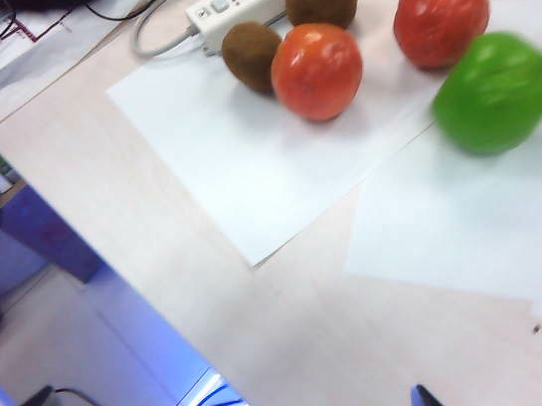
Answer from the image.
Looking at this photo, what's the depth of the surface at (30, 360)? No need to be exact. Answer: 1250 millimeters.
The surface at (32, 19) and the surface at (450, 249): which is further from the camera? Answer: The surface at (32, 19).
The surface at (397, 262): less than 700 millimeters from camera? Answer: Yes.
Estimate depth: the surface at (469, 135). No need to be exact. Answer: 333 millimeters.
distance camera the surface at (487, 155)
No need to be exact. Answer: 348 millimeters.
